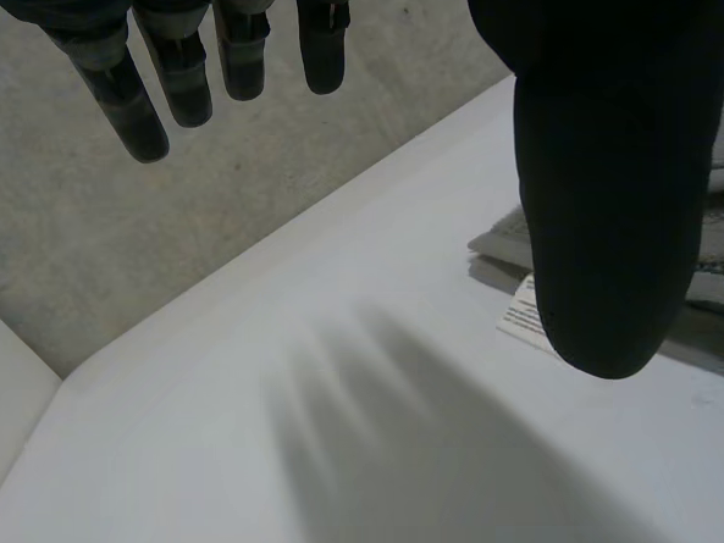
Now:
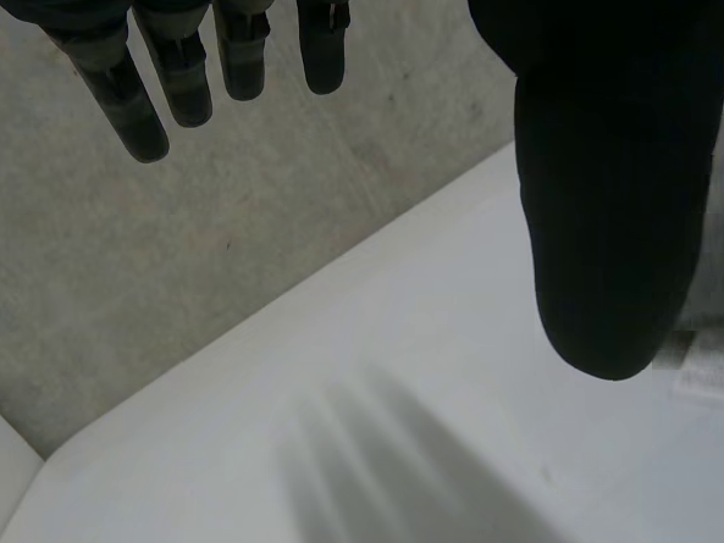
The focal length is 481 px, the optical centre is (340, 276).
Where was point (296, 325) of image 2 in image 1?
[309, 242]
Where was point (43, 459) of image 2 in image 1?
[61, 379]
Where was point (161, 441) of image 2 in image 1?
[178, 353]
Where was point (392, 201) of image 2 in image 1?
[406, 123]
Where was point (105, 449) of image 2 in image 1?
[122, 365]
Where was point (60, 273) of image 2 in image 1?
[68, 194]
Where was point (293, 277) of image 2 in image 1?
[304, 201]
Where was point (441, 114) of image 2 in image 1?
[459, 28]
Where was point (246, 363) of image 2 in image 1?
[259, 280]
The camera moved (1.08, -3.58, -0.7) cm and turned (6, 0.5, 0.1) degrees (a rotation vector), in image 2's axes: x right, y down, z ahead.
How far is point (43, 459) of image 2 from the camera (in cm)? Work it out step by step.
In image 1: (61, 379)
Lens distortion: small
With the camera's turn undone = (61, 379) rotated by (-6, -0.5, -0.1) degrees = (47, 434)
Disparity in y = 434 - 459 = -25 px
Pixels from centre = 434 - 276 = 158 px
Depth = (focal length * move down - pixels from centre * move ahead) / disparity = (481 * (-3.58) - 158 * (-0.7)) / (-25) = (-1721.98 - (-110.6)) / (-25) = -1611.38 / (-25) = 64.5 cm
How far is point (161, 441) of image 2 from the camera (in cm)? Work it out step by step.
In image 1: (178, 353)
Lens distortion: small
With the camera's turn undone = (178, 353) rotated by (-6, -0.5, -0.1) degrees = (170, 406)
Disparity in y = 406 - 441 = -35 px
Pixels from centre = 406 - 276 = 130 px
Depth = (focal length * move down - pixels from centre * move ahead) / disparity = (481 * (-3.58) - 130 * (-0.7)) / (-35) = (-1721.98 - (-91)) / (-35) = -1630.98 / (-35) = 46.6 cm
